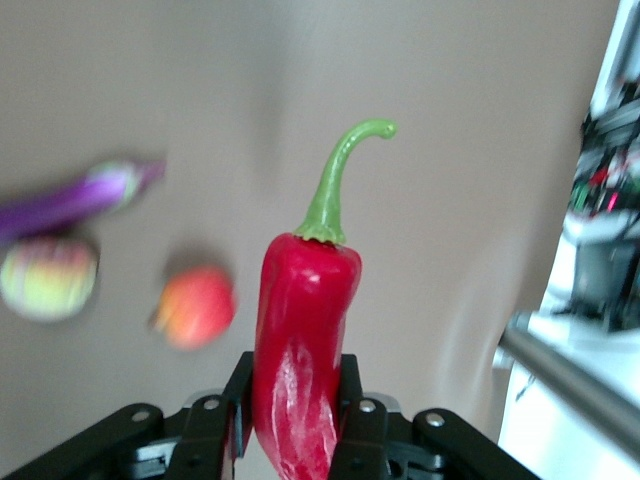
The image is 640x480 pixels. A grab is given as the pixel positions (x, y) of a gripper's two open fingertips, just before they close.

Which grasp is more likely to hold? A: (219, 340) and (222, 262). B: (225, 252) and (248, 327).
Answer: A

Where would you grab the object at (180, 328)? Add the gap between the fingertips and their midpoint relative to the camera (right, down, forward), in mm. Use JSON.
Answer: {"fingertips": [[159, 286], [240, 316]], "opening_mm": 90, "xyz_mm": [-130, 61, 412]}

